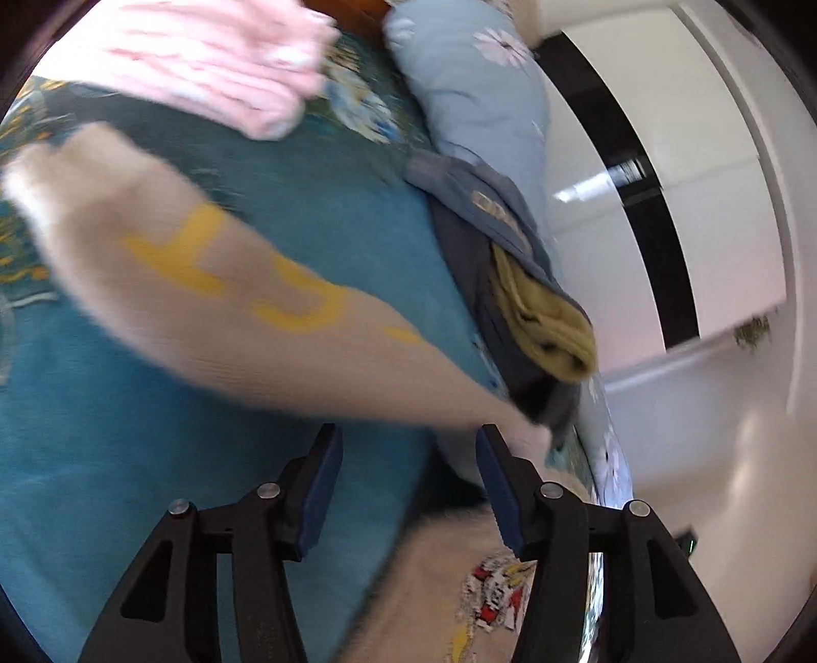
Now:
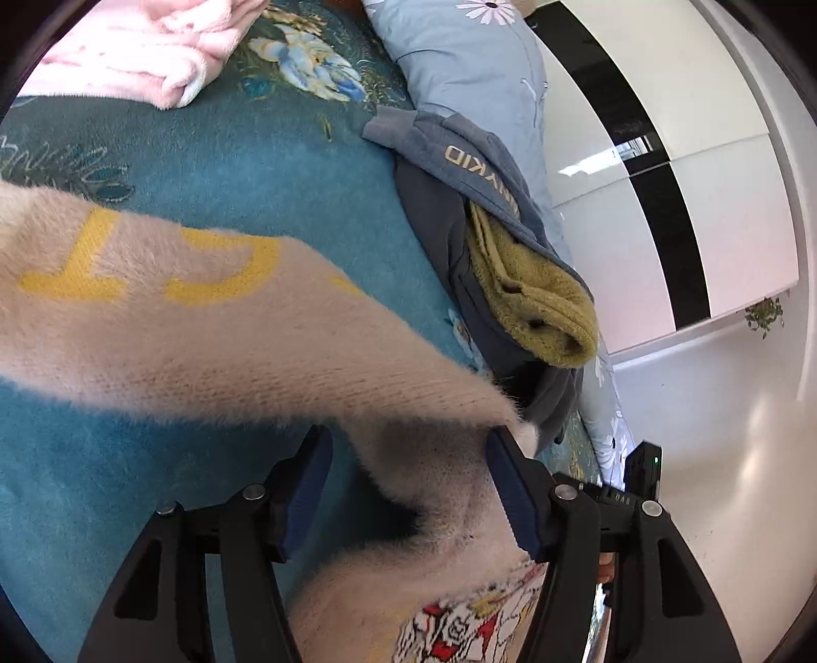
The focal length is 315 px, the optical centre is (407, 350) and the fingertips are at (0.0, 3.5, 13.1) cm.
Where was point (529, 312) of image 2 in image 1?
[543, 337]
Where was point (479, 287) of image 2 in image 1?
[501, 316]
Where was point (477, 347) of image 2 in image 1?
[496, 366]
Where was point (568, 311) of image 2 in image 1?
[573, 336]
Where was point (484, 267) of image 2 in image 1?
[505, 299]
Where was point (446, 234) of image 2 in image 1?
[474, 270]
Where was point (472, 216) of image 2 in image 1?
[494, 255]
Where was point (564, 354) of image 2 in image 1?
[571, 372]
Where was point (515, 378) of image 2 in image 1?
[527, 392]
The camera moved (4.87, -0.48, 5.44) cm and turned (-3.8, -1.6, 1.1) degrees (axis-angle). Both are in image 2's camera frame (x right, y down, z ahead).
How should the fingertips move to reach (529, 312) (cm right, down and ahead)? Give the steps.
Match in image 1: (543, 337)
Lens distortion: too large to triangulate
Depth ≈ 24.1 cm
Right of the camera ≈ 10.0 cm
Down from the camera ≈ -3.1 cm
Offset = (right, down, depth) - fingertips = (10.0, -3.1, 24.1) - (0.0, 3.5, 13.1) = (10.0, -6.6, 11.0) cm
Is that point where the fingertips would close? no
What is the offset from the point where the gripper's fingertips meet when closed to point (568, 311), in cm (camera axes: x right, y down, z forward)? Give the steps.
Match in image 1: (573, 336)
Lens distortion: too large to triangulate
Depth ≈ 22.5 cm
Right of the camera ≈ 12.8 cm
Down from the camera ≈ -3.1 cm
Offset = (right, down, depth) - fingertips = (12.8, -3.1, 22.5) - (0.0, 3.5, 13.1) = (12.8, -6.6, 9.4) cm
Is that point where the fingertips would close? no
